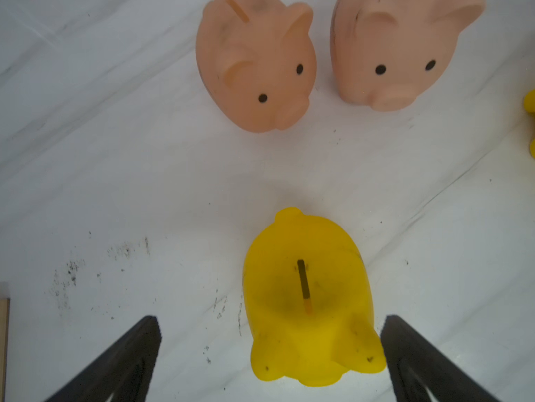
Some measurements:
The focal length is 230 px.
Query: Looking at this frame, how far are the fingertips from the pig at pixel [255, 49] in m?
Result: 0.169 m
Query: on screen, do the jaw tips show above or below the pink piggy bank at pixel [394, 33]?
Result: below
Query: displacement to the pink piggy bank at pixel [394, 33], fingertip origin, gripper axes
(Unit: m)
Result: right by 0.087 m, up by 0.110 m and forward by 0.135 m
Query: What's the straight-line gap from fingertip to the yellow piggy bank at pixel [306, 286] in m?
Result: 0.061 m
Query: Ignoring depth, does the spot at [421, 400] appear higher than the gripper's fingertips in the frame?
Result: no
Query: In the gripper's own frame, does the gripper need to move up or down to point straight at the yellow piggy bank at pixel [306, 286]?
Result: down
